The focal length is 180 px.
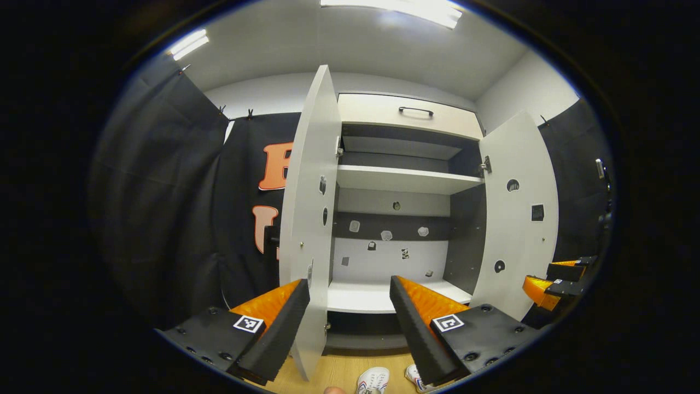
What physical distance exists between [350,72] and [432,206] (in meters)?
1.534

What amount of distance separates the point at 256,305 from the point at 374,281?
65.9 centimetres

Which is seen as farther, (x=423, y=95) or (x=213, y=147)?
(x=423, y=95)

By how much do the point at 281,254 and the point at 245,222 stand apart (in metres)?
0.823

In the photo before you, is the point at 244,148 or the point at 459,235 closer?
the point at 459,235

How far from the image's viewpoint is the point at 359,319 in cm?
52.1

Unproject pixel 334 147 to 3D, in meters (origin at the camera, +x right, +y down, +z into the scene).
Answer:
(-0.036, -0.150, 0.421)

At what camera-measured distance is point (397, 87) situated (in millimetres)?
1212

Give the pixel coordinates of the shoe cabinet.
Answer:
(398, 181)

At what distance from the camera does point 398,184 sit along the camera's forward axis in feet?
1.987

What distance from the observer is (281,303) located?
9.4cm

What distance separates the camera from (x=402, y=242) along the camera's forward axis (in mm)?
669

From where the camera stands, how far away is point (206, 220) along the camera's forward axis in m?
0.705

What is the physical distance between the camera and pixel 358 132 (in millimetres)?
565

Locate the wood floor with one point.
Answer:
[339,372]

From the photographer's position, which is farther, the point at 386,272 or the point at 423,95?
the point at 423,95

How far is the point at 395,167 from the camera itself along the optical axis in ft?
2.399

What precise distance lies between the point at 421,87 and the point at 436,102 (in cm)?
113.0

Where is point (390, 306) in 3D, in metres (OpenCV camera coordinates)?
(0.119, 0.350, 0.412)
